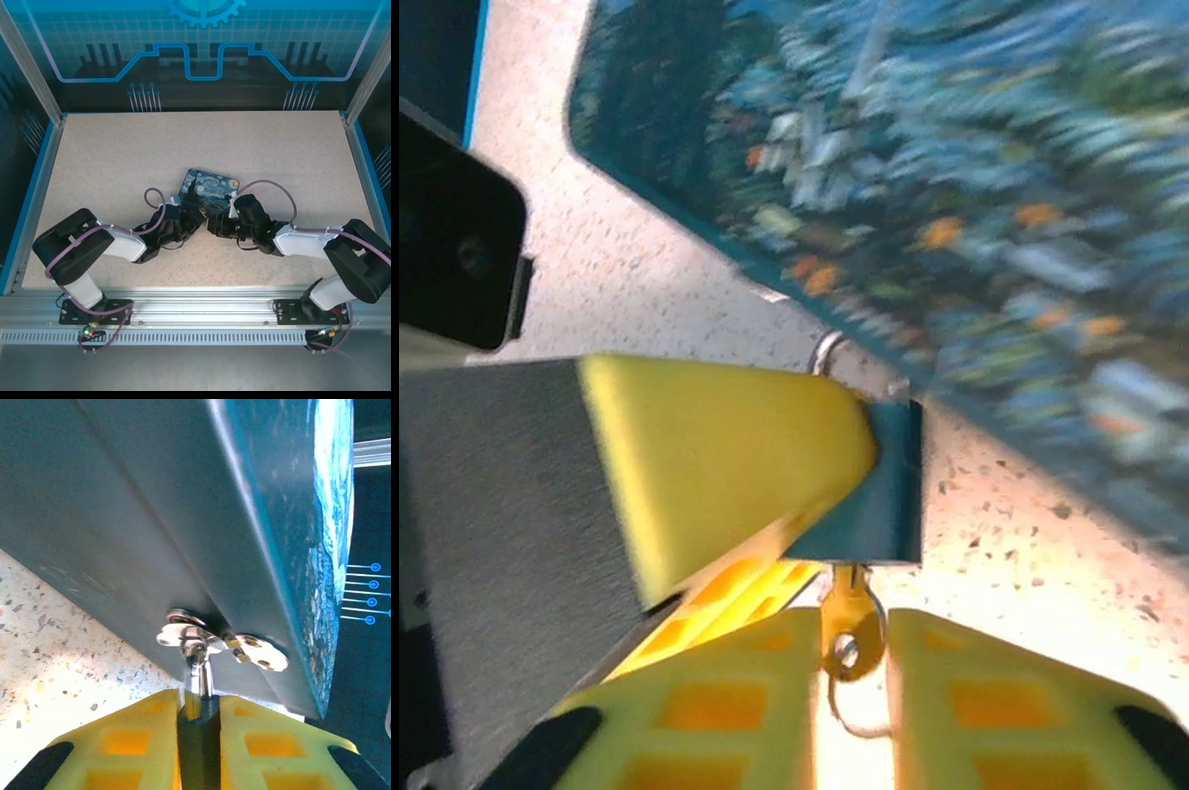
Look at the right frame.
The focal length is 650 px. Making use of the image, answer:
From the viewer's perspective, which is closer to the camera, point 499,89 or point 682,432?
point 682,432

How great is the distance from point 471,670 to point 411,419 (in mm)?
36

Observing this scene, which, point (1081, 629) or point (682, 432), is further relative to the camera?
point (1081, 629)

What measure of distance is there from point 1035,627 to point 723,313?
14.9 cm

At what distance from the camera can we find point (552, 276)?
372 millimetres

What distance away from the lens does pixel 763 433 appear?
89mm

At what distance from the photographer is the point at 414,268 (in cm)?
13.2

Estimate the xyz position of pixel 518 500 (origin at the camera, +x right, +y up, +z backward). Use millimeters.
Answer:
(-35, -14, -85)

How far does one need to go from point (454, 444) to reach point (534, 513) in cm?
1.7

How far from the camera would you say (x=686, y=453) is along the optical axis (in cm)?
8.3

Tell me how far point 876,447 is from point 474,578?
2.25 inches

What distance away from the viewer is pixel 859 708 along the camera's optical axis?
0.546 feet

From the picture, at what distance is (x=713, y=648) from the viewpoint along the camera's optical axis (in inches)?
3.07

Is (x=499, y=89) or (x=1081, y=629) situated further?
(x=499, y=89)

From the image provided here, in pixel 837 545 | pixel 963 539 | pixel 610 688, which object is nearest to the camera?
pixel 610 688

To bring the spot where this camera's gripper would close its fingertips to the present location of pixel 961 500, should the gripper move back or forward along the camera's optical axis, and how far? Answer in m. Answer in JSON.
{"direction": "forward", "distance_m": 0.055}

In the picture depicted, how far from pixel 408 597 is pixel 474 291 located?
0.071 metres

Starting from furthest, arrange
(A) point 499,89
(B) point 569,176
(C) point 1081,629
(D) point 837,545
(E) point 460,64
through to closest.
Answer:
(E) point 460,64 > (A) point 499,89 > (B) point 569,176 > (C) point 1081,629 > (D) point 837,545

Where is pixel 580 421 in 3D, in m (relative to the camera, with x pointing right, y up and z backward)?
(-0.027, -0.003, -0.084)

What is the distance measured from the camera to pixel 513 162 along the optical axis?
17.80 inches

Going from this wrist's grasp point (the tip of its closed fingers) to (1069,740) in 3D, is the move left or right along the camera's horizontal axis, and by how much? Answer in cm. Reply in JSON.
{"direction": "right", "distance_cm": 1.7}

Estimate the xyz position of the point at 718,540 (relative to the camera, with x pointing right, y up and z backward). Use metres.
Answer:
(-0.009, -0.018, -0.080)

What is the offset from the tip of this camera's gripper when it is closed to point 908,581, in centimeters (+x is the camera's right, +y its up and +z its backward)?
(2.0, -1.1, -6.5)

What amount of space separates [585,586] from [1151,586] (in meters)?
0.098

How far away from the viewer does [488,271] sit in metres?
0.149

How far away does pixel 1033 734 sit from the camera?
57 mm

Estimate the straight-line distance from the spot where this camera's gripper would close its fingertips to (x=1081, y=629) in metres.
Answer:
0.058
